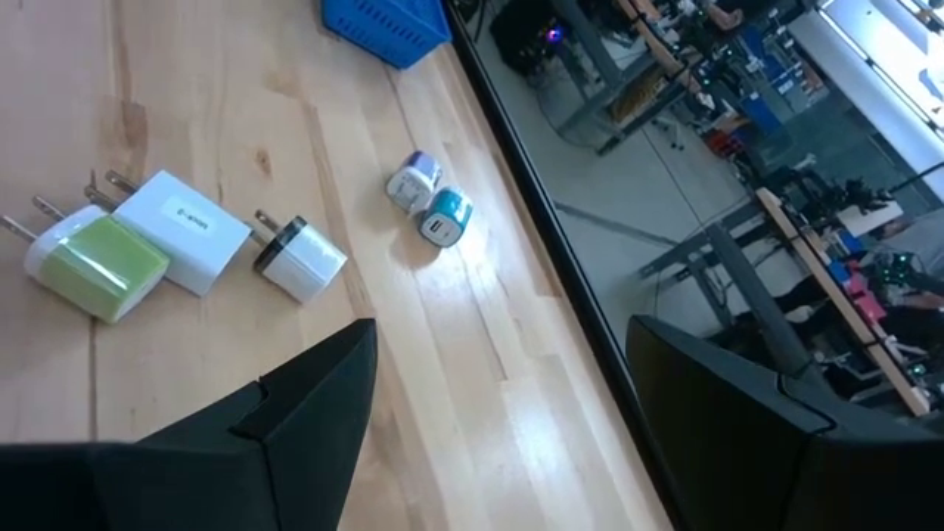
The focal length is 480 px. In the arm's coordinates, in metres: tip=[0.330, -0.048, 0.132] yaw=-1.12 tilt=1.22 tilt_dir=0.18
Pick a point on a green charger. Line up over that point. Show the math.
Green charger: at (90, 260)
Going straight down, the gripper lands at: (273, 509)
Gap right in the picture ≈ -0.098 m
Gap up in the picture ≈ 0.056 m
Picture right, in the arm's axes = (cos(yaw), sin(yaw)) = (cos(-1.12), sin(-1.12)) = (0.436, -0.900)
Picture up, in the arm's axes = (-sin(yaw), cos(yaw)) = (0.900, 0.436)
Move = gap right × picture right + gap up × picture up = -0.098 × (0.436, -0.900) + 0.056 × (0.900, 0.436) = (0.008, 0.113) m
Goal = tip + move = (0.330, -0.048) + (0.008, 0.113) = (0.338, 0.065) m
Distance to move = √(0.008² + 0.113²) = 0.113 m
Lined up before the move (within 0.02 m)? 0.113 ≥ 0.02, so no
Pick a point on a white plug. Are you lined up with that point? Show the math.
White plug: at (300, 263)
Going straight down, the gripper lands at: (273, 509)
Gap right in the picture ≈ -0.028 m, after correcting for the viewing angle (in raw pixels, the point is right of the landing spot)
Gap up in the picture ≈ 0.100 m
Picture right, in the arm's axes = (cos(yaw), sin(yaw)) = (cos(-1.12), sin(-1.12)) = (0.436, -0.900)
Picture up, in the arm's axes = (-sin(yaw), cos(yaw)) = (0.900, 0.436)
Move = gap right × picture right + gap up × picture up = -0.028 × (0.436, -0.900) + 0.100 × (0.900, 0.436) = (0.078, 0.069) m
Goal = tip + move = (0.330, -0.048) + (0.078, 0.069) = (0.408, 0.021) m
Distance to move = √(0.078² + 0.069²) = 0.104 m
Lined up (within 0.02 m)? 0.104 ≥ 0.02, so no
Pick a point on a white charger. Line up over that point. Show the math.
White charger: at (182, 221)
Going straight down, the gripper lands at: (273, 509)
Gap right in the picture ≈ -0.081 m
Gap up in the picture ≈ 0.094 m
Picture right, in the arm's axes = (cos(yaw), sin(yaw)) = (cos(-1.12), sin(-1.12)) = (0.436, -0.900)
Picture up, in the arm's axes = (-sin(yaw), cos(yaw)) = (0.900, 0.436)
Move = gap right × picture right + gap up × picture up = -0.081 × (0.436, -0.900) + 0.094 × (0.900, 0.436) = (0.049, 0.114) m
Goal = tip + move = (0.330, -0.048) + (0.049, 0.114) = (0.379, 0.066) m
Distance to move = √(0.049² + 0.114²) = 0.124 m
Lined up before the move (within 0.02 m)? 0.124 ≥ 0.02, so no
